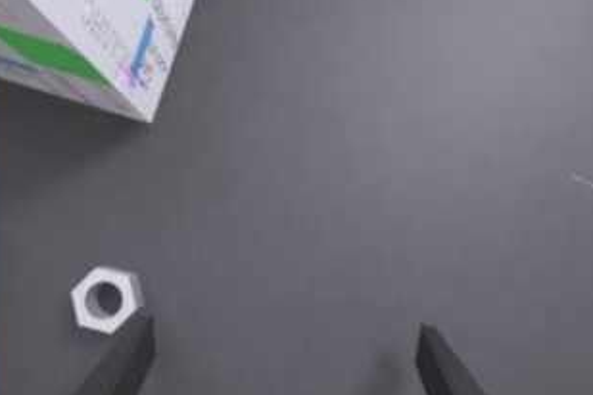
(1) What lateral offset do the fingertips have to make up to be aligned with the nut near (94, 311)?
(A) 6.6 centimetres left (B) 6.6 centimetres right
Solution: A
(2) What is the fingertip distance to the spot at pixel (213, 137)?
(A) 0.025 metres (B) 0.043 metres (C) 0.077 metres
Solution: C
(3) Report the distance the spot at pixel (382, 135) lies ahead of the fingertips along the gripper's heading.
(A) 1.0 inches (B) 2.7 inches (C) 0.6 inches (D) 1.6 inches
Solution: D
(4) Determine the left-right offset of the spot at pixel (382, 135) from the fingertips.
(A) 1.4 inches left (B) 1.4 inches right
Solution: B
